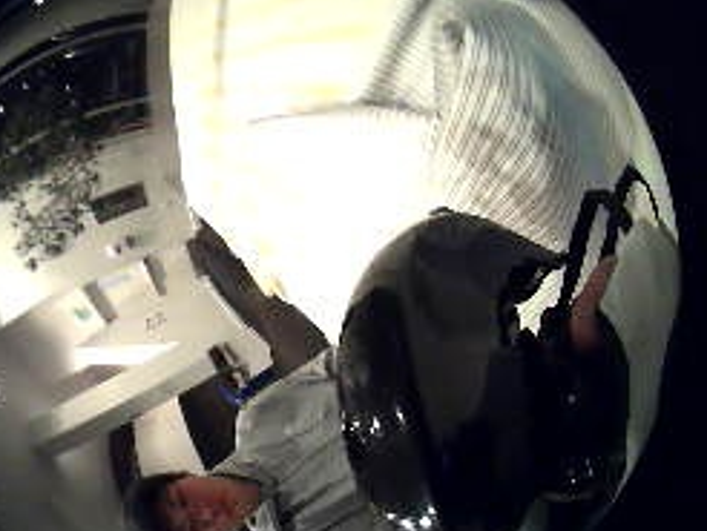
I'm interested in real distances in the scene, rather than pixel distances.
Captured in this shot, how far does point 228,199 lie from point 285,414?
1.745 ft

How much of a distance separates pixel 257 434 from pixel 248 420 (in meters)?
0.047

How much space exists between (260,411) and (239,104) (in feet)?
2.180

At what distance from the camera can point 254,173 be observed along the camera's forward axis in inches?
12.66

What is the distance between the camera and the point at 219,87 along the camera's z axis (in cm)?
27.8

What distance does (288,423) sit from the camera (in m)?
0.445

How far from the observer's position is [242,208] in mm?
392

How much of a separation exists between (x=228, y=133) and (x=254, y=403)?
25.08 inches

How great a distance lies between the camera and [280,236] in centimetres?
34.8

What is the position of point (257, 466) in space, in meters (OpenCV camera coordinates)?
(-0.198, 0.481, 0.365)

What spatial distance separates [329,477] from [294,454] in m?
0.099

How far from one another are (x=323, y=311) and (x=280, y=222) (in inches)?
6.26

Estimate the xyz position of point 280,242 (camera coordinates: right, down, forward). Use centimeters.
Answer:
(-11.9, -4.0, 35.5)

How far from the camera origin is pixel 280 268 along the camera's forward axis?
1.278 feet

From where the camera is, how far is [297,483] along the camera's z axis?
35.0 cm

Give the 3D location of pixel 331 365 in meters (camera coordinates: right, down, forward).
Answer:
(-0.049, 0.269, 0.562)

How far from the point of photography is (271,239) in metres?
0.368

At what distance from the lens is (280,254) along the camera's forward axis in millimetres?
370
